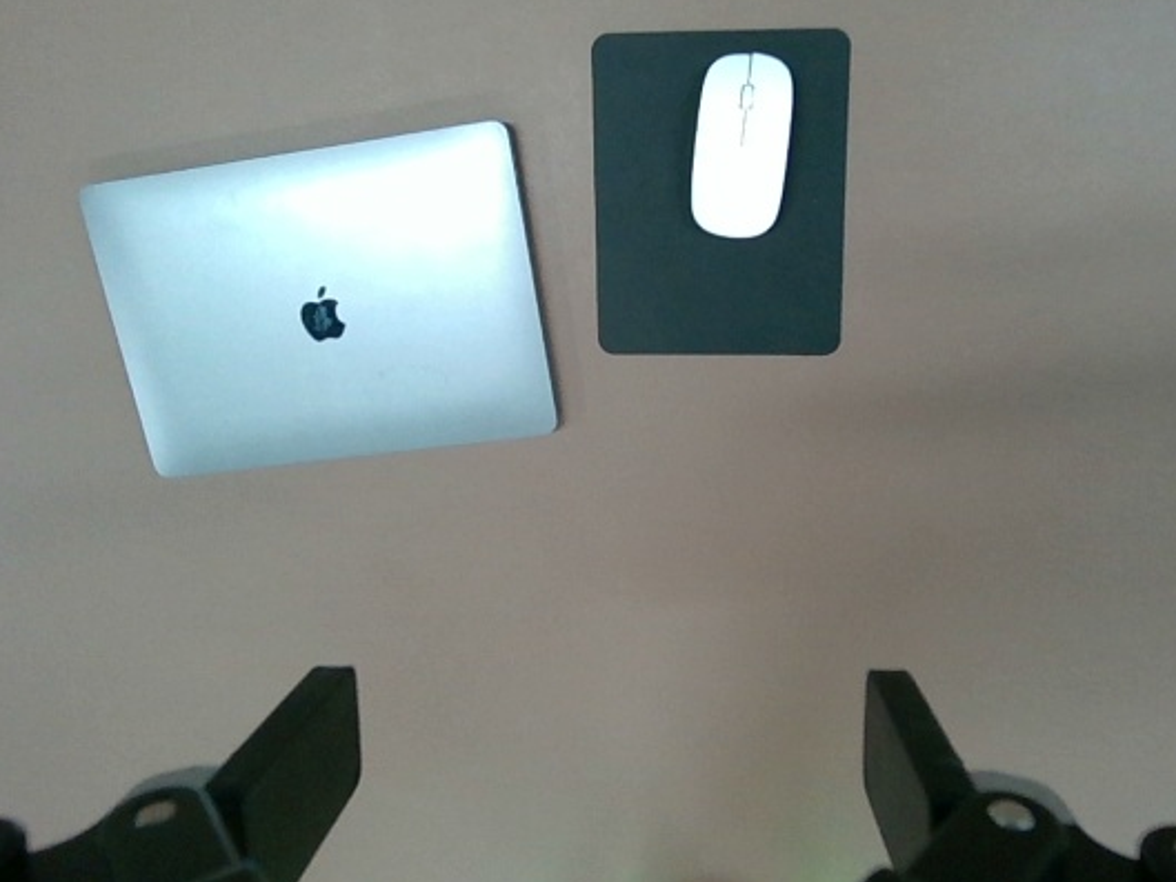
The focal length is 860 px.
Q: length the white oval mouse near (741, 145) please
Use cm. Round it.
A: 11 cm
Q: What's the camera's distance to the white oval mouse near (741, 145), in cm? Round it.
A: 54 cm
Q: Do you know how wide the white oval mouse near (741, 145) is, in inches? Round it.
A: 2 in
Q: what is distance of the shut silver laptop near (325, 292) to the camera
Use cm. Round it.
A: 59 cm
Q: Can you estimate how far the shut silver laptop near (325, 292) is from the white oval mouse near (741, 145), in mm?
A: 297 mm
